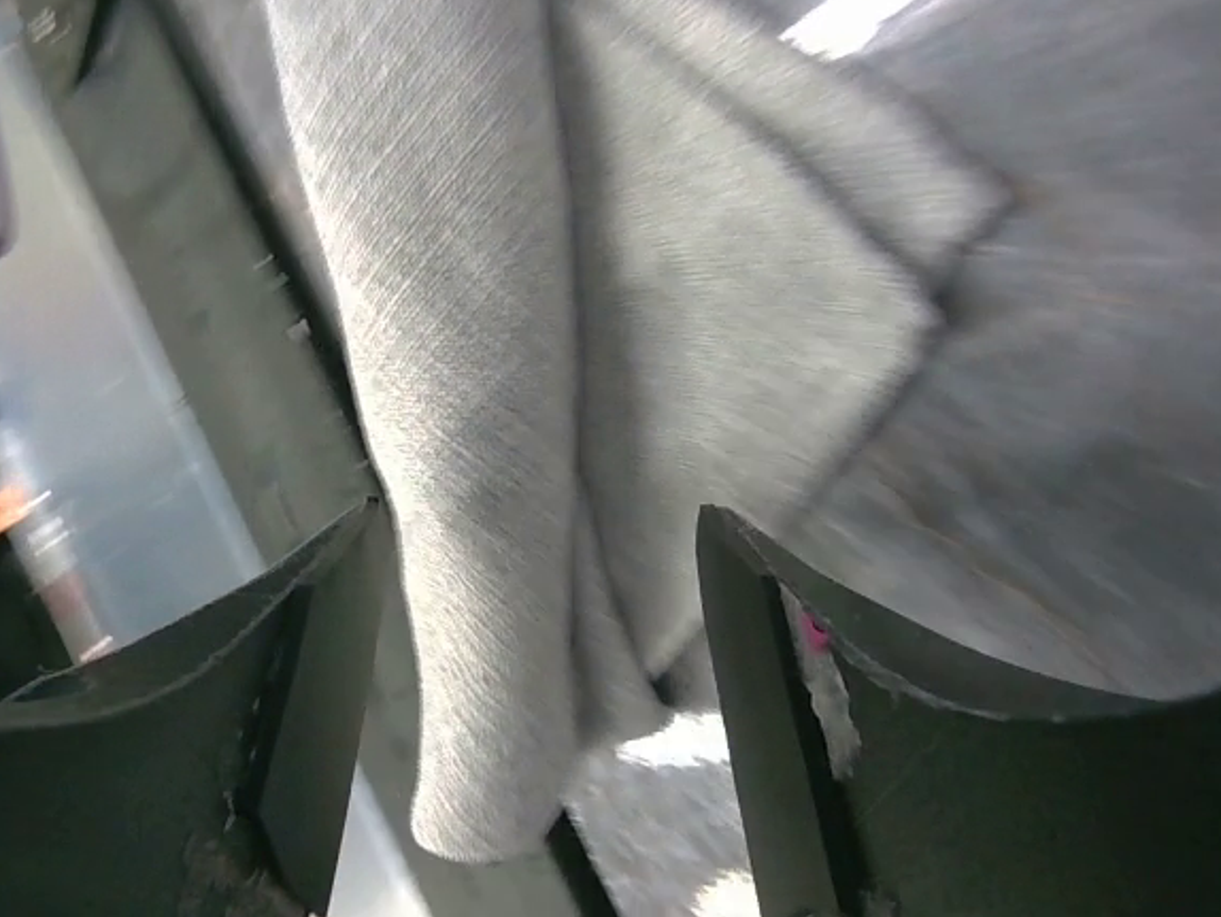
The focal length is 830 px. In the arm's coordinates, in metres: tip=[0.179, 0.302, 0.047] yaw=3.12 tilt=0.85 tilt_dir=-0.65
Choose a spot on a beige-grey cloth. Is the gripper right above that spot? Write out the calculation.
Beige-grey cloth: pixel (637, 243)
Spot straight below the gripper: (670, 451)
Gap right in the image: about -0.010 m
Gap up in the image: about 0.043 m
Image right, in the arm's axes = (cos(yaw), sin(yaw)) = (cos(3.12), sin(3.12)) = (-1.000, 0.022)
Image up, in the arm's axes = (-sin(yaw), cos(yaw)) = (-0.022, -1.000)
Move = gap right * image right + gap up * image up = -0.010 * (-1.000, 0.022) + 0.043 * (-0.022, -1.000) = (0.009, -0.043) m
Goal = tip + move = (0.179, 0.302) + (0.009, -0.043) = (0.188, 0.259) m
Distance to move = sqrt(0.009^2 + (-0.043)^2) = 0.044 m
Lined up (within 0.02 m)? 0.044 >= 0.02, so no
